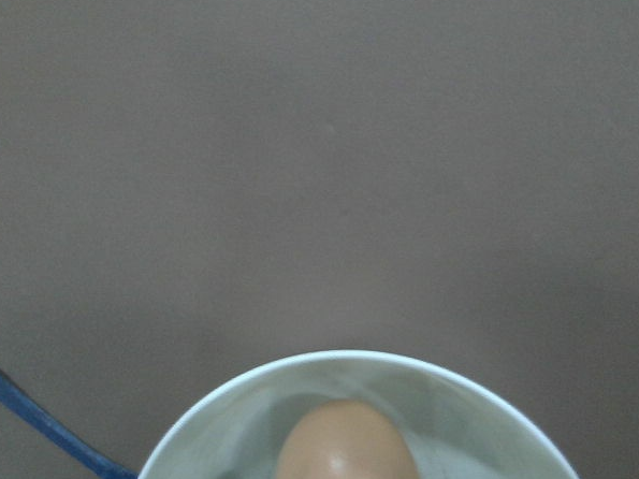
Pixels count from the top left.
[INFO] the spot at pixel (410,41) z distance from camera: 16.5 centimeters
[INFO] depth to the spot at pixel (418,335): 16.6 centimeters
[INFO] estimated 3D distance, the spot at pixel (202,347) to the spot at pixel (489,183): 11.1 centimeters
[INFO] the spot at pixel (217,225) camera range: 17.2 centimeters
[INFO] the spot at pixel (202,347) z distance from camera: 17.3 centimeters
[INFO] distance from camera to the spot at pixel (489,183): 16.3 centimeters
